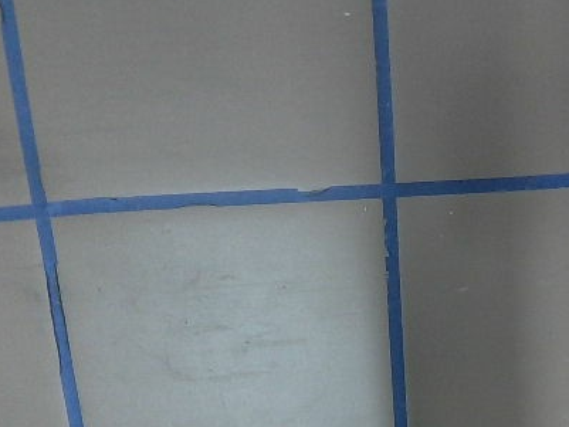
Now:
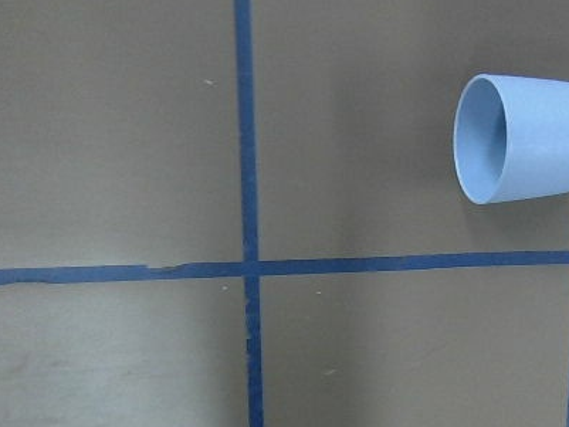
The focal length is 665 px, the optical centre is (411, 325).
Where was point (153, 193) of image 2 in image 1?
[303, 122]
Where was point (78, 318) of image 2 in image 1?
[242, 237]
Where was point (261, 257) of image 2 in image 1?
[398, 179]
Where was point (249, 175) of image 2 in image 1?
[387, 101]
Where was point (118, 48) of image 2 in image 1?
out of view
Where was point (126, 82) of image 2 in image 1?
[279, 21]
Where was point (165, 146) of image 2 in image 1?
[313, 78]
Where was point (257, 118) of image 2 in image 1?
[394, 46]
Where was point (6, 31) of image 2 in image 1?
out of view
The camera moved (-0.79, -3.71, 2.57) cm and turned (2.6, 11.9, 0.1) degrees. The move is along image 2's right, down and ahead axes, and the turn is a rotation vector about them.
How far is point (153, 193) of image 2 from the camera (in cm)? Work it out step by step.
In image 1: (303, 122)
Lens distortion: small
Corrected for the turn = (303, 122) rotated by (-2.6, -11.9, -0.1) degrees = (156, 144)
Disparity in y = 144 − 193 = -49 px
Pixels from centre = 144 − 325 = -181 px
Depth = (focal length × move down − pixels from centre × move ahead) ÷ disparity = (665 × (-3.71) − (-181) × 2.57) ÷ (-49) = (-2467.15 − (-465.17)) ÷ (-49) = -2001.98 ÷ (-49) = 40.9 cm
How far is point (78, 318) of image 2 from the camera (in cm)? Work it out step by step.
In image 1: (242, 237)
Lens distortion: small
Corrected for the turn = (242, 237) rotated by (-2.6, -11.9, -0.1) degrees = (86, 262)
Disparity in y = 262 − 318 = -56 px
Pixels from centre = 262 − 325 = -63 px
Depth = (focal length × move down − pixels from centre × move ahead) ÷ disparity = (665 × (-3.71) − (-63) × 2.57) ÷ (-56) = (-2467.15 − (-161.91)) ÷ (-56) = -2305.24 ÷ (-56) = 41.2 cm
